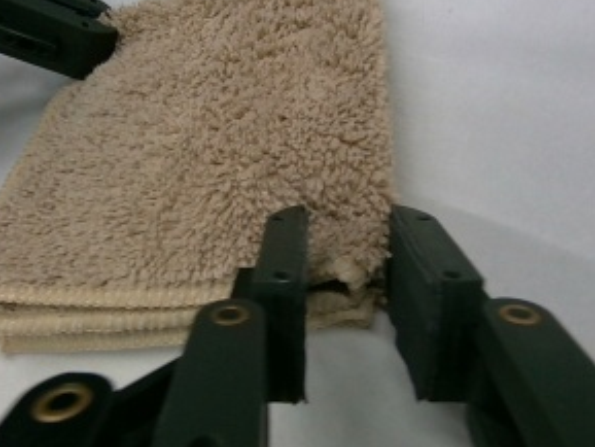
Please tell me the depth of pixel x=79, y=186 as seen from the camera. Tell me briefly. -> The camera is separated from pixel x=79, y=186 by 5.1 inches.
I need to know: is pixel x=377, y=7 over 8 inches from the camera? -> No
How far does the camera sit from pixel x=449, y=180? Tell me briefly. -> The depth at pixel x=449, y=180 is 4.7 inches.
